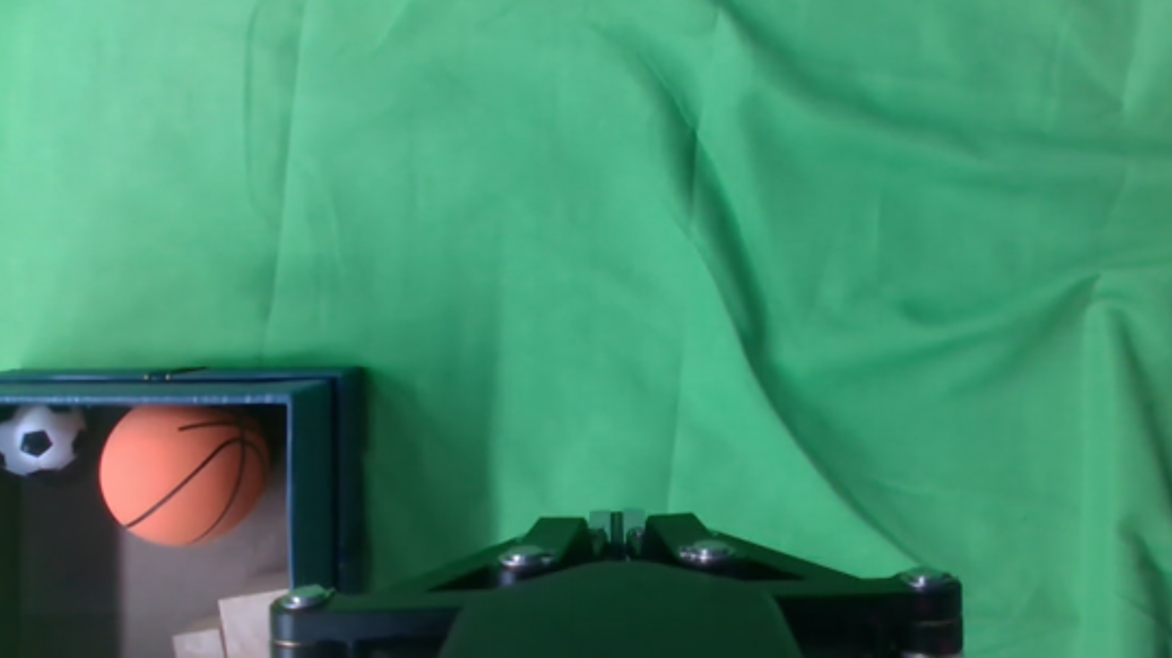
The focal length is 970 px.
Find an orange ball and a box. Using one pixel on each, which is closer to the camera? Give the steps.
Orange ball: pixel (184, 460), depth ~ 35.6 cm
Box: pixel (59, 585), depth ~ 41.8 cm
Depths: 35.6 < 41.8
Closer: orange ball
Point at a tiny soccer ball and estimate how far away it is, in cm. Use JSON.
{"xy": [35, 432], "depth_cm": 37.5}
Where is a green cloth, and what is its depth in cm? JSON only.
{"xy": [773, 186], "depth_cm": 42.5}
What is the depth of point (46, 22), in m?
0.425
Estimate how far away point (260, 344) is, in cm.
42.4
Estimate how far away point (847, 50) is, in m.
0.426
